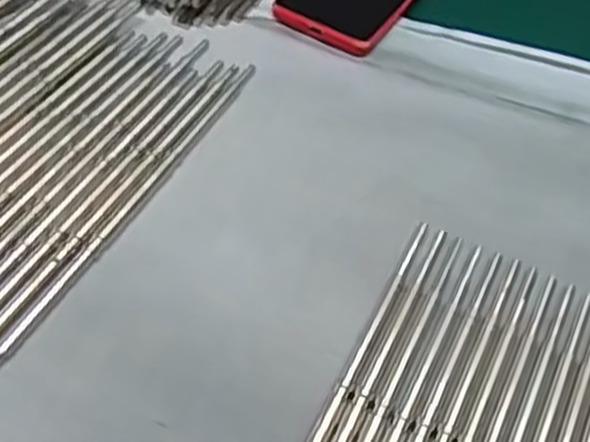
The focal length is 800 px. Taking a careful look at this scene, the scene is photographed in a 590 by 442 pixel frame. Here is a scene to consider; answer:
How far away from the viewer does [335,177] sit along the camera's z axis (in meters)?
0.458

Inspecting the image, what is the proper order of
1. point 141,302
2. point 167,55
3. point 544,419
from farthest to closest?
point 167,55 → point 141,302 → point 544,419

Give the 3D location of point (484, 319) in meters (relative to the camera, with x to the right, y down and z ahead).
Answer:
(0.095, 0.049, 0.402)

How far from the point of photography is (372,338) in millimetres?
396

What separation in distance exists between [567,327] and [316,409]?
0.133 m

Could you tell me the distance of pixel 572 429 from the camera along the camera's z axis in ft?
1.200

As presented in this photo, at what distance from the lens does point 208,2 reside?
0.539 meters

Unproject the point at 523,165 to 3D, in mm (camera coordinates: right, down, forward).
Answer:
(132, -32, 457)

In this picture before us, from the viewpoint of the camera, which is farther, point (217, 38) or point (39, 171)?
point (217, 38)

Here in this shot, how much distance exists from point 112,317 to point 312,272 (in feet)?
0.333

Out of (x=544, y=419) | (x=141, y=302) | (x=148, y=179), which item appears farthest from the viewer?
(x=148, y=179)

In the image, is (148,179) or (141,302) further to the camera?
(148,179)

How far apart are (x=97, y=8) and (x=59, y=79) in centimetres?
6.8

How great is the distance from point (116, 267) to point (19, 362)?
6.4cm

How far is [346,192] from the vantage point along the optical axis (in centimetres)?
45.2

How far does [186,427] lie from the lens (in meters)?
0.372

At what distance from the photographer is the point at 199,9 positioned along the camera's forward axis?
53.5 centimetres

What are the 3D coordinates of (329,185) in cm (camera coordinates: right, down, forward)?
(2.0, -2.0, 45.5)

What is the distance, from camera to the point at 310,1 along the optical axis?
0.536m

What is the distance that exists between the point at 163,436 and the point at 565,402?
185mm

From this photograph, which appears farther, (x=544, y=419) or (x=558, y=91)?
(x=558, y=91)

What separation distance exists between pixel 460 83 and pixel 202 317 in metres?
0.224

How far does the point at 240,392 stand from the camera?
1.251ft
